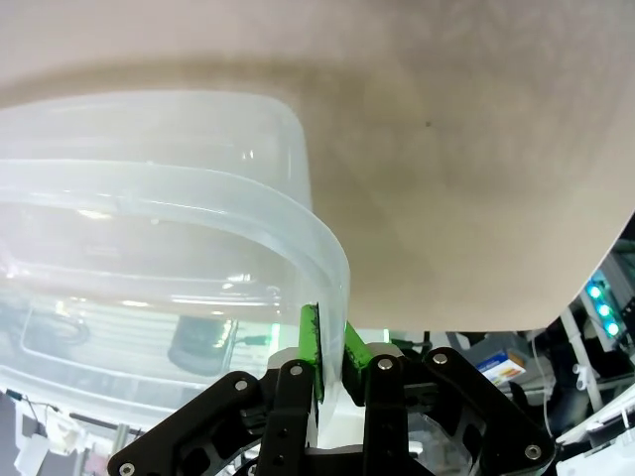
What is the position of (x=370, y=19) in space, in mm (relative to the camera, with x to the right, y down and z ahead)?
(22, -95, 129)

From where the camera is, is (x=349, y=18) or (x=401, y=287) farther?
(x=401, y=287)

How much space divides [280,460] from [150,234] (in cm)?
17.8

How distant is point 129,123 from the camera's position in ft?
0.534

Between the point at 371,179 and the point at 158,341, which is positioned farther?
the point at 158,341

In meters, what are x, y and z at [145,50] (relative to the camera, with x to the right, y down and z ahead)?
(-0.080, -0.091, 0.136)

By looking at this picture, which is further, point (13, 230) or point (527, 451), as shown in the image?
point (13, 230)

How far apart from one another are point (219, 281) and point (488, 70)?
200 mm

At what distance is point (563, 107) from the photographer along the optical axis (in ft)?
0.483

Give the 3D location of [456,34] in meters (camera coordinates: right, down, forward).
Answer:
(0.060, -0.092, 0.130)

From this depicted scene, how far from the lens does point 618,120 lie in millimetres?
146

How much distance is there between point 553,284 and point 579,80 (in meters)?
0.168

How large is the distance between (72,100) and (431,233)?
0.221m

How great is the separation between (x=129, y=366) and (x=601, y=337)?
192.3 centimetres

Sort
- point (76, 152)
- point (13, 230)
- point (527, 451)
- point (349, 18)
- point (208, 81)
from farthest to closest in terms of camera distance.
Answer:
point (13, 230) > point (76, 152) > point (208, 81) > point (349, 18) > point (527, 451)

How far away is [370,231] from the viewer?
8.36 inches

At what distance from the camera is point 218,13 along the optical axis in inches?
5.00

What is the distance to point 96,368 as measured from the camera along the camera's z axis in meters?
0.229

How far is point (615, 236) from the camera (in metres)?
0.206

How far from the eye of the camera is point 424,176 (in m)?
0.183

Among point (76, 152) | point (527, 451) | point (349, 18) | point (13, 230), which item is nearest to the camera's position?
point (527, 451)

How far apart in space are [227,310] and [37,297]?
18.1cm

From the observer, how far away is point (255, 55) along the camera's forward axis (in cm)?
14.1
